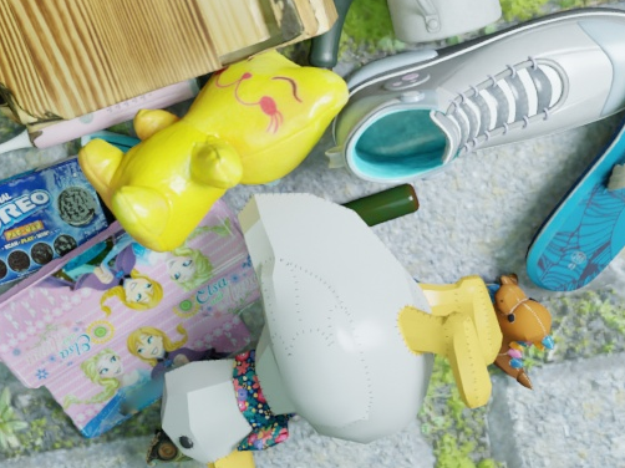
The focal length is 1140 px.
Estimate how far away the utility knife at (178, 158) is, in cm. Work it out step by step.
Edges: (80, 160), (304, 152)
Actual span parallel to the image plane ~ 18.4 cm
Apparent span = sqrt((304 - 80)**2 + (160 - 152)**2) = 224 px
Distance = focal length * actual span / apparent span = 1140 * 18.4 / 224 = 93.6 cm
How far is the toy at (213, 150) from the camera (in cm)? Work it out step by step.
Edges: (116, 220), (336, 73)
Actual span parallel to the image plane ~ 19.6 cm
Apparent span = sqrt((336 - 116)**2 + (220 - 73)**2) = 265 px
Distance = focal length * actual span / apparent span = 1140 * 19.6 / 265 = 84.3 cm
